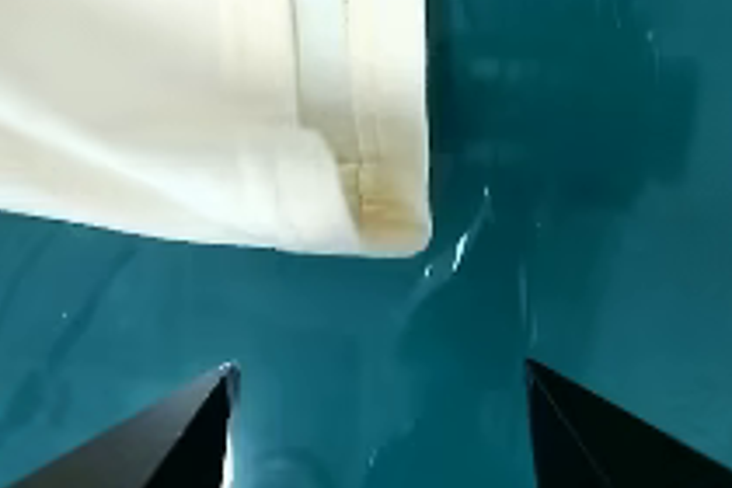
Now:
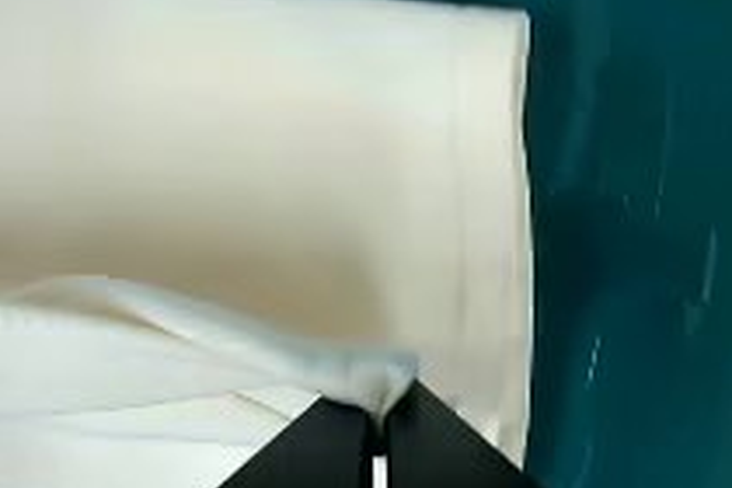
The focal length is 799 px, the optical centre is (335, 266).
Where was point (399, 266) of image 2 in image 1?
out of view
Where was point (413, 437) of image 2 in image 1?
on the gripper
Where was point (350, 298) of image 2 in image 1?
out of view
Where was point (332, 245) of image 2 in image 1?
out of view
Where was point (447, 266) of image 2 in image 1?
out of view
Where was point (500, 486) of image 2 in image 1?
on the gripper
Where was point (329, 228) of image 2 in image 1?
out of view
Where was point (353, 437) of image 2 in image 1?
on the gripper
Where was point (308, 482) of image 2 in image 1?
on the gripper
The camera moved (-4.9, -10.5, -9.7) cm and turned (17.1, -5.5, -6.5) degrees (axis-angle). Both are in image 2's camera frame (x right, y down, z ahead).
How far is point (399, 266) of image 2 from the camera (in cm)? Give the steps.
In image 1: out of view, so can't triangulate
Depth: about 25.1 cm
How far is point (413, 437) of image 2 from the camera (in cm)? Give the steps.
In image 1: it moves with the camera, so can't triangulate
Depth: about 12.8 cm
